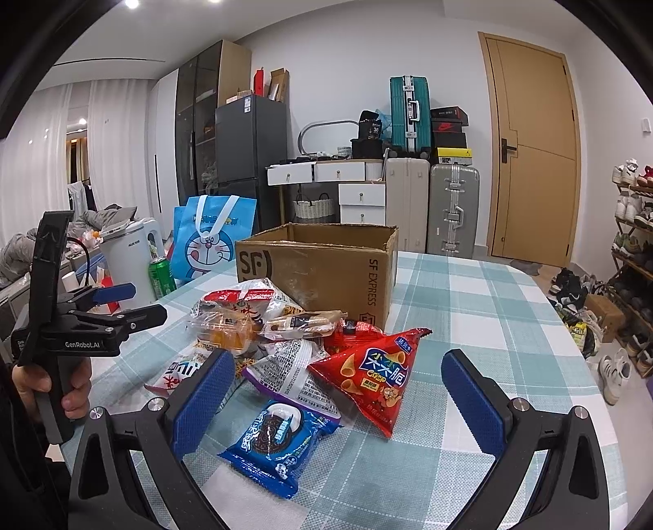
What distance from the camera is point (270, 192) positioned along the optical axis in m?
2.63

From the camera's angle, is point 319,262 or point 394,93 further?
point 394,93

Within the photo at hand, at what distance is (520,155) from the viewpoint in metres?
1.92

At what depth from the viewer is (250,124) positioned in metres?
2.15

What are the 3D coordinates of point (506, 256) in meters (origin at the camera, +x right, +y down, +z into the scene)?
(1.966, -0.300, 2.445)

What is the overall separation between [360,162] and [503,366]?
2.07 metres

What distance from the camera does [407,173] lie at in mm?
1827

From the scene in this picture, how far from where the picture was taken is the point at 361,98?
2.21 meters

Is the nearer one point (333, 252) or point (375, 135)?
point (333, 252)

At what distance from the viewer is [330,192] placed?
2.53 meters

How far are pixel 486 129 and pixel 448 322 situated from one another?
2711mm

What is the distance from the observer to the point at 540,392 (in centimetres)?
19.8

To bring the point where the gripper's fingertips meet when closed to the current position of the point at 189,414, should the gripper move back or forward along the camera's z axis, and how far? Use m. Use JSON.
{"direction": "back", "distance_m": 0.065}

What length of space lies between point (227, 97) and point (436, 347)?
11.062 ft

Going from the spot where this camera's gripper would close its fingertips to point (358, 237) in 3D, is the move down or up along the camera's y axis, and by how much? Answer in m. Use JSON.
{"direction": "up", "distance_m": 0.119}

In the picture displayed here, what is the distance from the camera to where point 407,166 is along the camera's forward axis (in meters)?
1.80

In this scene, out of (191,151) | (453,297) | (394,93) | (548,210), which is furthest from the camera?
(191,151)

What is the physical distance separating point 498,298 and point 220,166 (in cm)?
302.2

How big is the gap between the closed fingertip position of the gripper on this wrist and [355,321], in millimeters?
138

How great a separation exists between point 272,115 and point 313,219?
140.1 cm

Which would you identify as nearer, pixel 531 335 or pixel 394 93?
pixel 531 335

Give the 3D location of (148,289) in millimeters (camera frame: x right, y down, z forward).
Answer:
(-575, 22, 601)

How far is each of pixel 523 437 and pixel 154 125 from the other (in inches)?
188.64

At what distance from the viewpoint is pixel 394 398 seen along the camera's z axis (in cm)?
19.5

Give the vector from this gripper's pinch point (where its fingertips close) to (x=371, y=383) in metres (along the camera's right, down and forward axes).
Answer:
(0.027, 0.049, 0.070)

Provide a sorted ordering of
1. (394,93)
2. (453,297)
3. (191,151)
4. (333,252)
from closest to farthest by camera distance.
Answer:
(333,252) < (453,297) < (394,93) < (191,151)

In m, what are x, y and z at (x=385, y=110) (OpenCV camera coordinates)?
(0.504, -1.843, 2.198)
